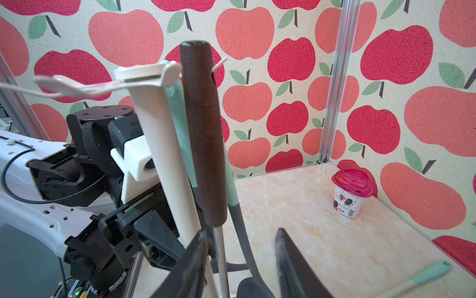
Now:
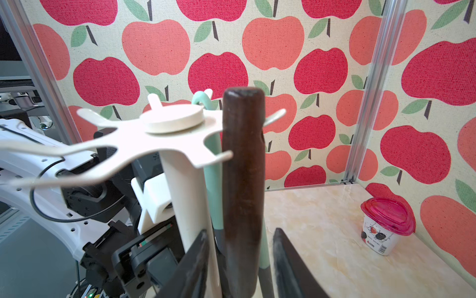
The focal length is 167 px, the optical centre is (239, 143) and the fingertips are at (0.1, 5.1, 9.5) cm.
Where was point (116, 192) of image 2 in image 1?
[94, 175]
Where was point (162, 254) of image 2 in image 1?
[147, 215]
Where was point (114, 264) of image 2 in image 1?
[102, 229]
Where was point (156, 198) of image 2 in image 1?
[136, 155]
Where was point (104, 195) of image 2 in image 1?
[82, 179]
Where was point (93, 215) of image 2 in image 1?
[71, 196]
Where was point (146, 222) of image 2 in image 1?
[129, 184]
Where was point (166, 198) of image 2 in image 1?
[146, 154]
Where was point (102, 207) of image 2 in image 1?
[81, 189]
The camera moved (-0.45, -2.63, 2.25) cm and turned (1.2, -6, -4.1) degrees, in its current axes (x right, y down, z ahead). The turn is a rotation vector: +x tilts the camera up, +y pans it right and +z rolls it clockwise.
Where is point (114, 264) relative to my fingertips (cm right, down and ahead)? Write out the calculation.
In image 1: (102, 229)
Lens distortion: small
Without the rotation = (102, 229) rotated by (-1.2, 6, 4.1) degrees = (123, 218)
Disparity in y = 218 - 264 = -46 px
Pixels from centre = 218 - 143 = 75 px
Depth = (focal length · move down - pixels from centre · move ahead) / disparity = (167 · (-2.63) - 75 · 2.25) / (-46) = (-439.21 - 168.75) / (-46) = -607.96 / (-46) = 13.2 cm
Right of the camera ≈ -9.9 cm
Down from the camera ≈ 9.0 cm
From the fingertips = (right, down, depth) - fingertips = (-9.9, 9.0, 13.2) - (0.1, 5.1, 9.5) = (-10.0, 3.9, 3.7) cm
Would closing now pinch that exact spot? no
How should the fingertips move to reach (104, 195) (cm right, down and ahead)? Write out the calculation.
In image 1: (82, 179)
Lens distortion: small
Without the rotation = (82, 179) rotated by (-1.2, 6, 4.1) degrees = (110, 170)
Disparity in y = 170 - 195 = -25 px
Pixels from centre = 170 - 143 = 27 px
Depth = (focal length · move down - pixels from centre · move ahead) / disparity = (167 · (-2.63) - 27 · 2.25) / (-25) = (-439.21 - 60.75) / (-25) = -499.96 / (-25) = 20.0 cm
Right of the camera ≈ -16.2 cm
Down from the camera ≈ 5.9 cm
From the fingertips = (right, down, depth) - fingertips = (-16.2, 5.9, 20.0) - (0.1, 5.1, 9.5) = (-16.3, 0.8, 10.5) cm
Would closing now pinch that exact spot? no
